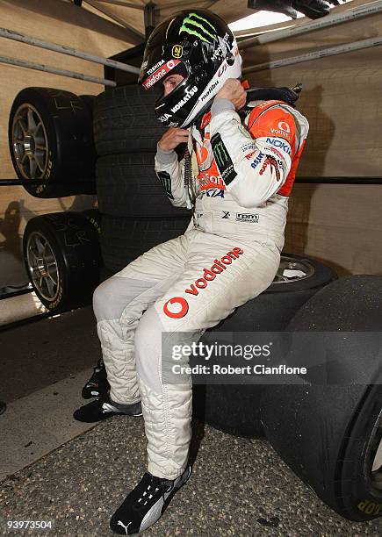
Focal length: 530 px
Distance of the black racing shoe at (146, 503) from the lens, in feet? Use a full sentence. The distance between the lens and the black racing shoe at (146, 503) is 4.1 feet.
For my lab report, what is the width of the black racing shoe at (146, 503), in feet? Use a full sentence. The width of the black racing shoe at (146, 503) is 0.3 feet.
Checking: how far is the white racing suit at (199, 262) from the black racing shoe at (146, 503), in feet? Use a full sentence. The white racing suit at (199, 262) and the black racing shoe at (146, 503) sit about 2.0 feet from each other.
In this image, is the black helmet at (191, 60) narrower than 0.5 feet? nope
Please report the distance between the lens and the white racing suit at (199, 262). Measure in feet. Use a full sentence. In camera coordinates, the white racing suit at (199, 262) has a depth of 4.6 feet.
